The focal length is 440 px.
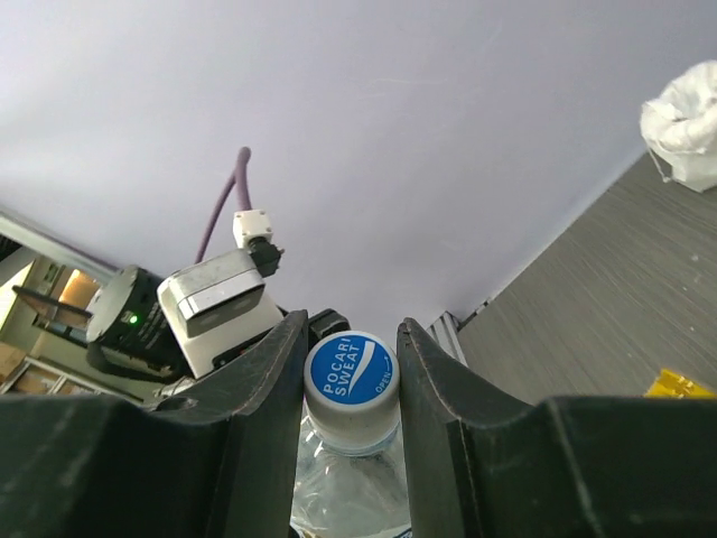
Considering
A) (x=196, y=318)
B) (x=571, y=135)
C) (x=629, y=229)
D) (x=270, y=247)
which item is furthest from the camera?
(x=571, y=135)

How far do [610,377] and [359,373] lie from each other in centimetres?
53.1

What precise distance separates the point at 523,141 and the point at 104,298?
68.1 centimetres

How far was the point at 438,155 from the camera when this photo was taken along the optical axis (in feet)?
2.46

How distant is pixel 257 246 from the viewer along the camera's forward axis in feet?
0.77

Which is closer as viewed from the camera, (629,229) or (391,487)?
(391,487)

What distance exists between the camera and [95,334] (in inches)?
10.56

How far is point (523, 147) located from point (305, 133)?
1.222ft

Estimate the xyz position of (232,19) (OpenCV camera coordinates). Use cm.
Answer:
(-18.5, -36.0, 63.0)

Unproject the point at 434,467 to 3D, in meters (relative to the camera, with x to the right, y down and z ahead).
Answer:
(0.013, 0.035, 0.076)

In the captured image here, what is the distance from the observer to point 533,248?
832 mm

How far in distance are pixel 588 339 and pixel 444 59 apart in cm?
46.4

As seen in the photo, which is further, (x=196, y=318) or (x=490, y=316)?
(x=490, y=316)

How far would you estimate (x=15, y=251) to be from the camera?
4174 millimetres

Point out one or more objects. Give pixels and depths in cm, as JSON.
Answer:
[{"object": "pale blue-white cap", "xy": [352, 386], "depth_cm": 12.3}]

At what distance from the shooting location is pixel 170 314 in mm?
229

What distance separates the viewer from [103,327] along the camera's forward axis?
0.27 meters

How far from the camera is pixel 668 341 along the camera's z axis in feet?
1.67
